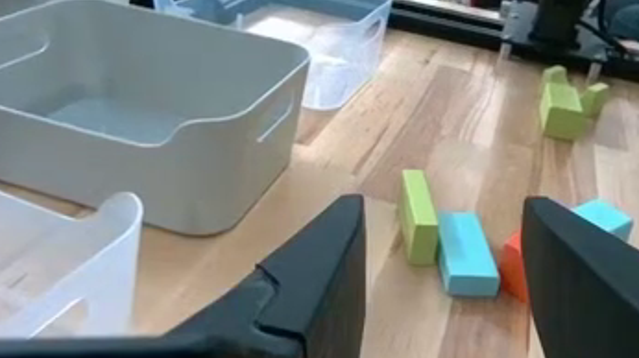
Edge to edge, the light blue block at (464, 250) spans 32 millimetres.
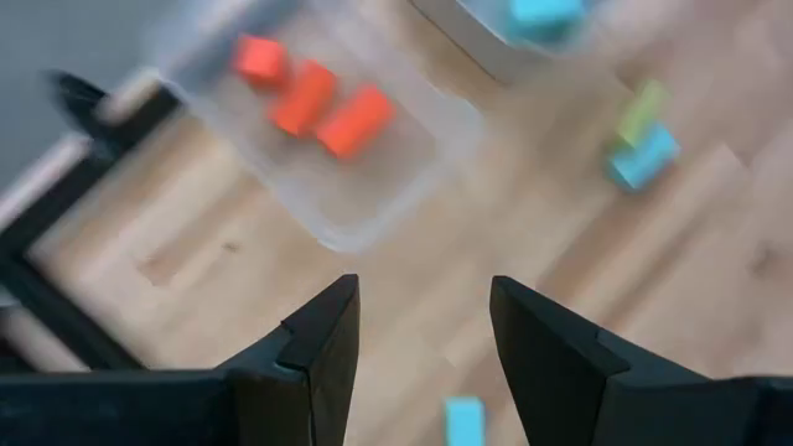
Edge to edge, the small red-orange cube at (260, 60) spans 39 millimetres.
